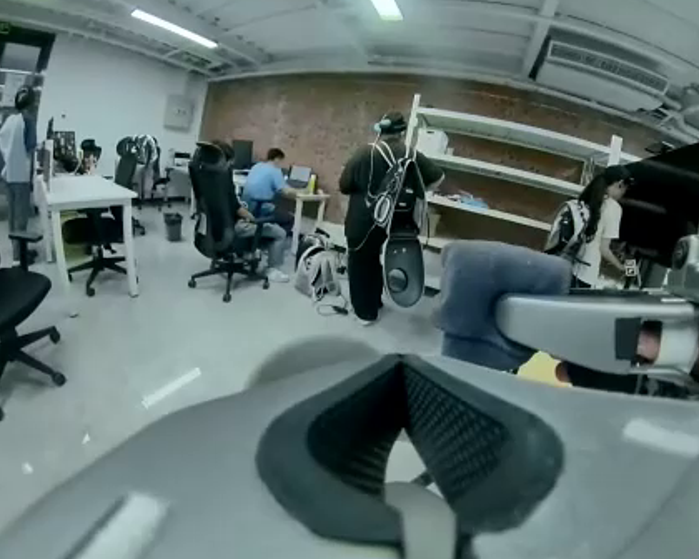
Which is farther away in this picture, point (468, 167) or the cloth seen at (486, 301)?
Point (468, 167).
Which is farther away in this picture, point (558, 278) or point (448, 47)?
Point (448, 47).
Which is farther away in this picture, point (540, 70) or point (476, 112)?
Point (476, 112).
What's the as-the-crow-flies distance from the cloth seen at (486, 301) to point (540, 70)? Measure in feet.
About 9.4 feet.
